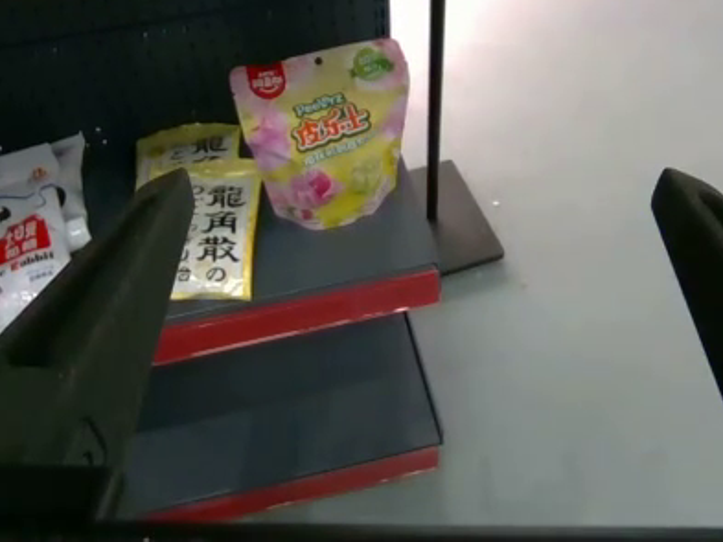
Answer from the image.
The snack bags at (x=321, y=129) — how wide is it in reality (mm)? 160 millimeters.
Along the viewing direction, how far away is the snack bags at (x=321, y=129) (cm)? 61.4 centimeters.
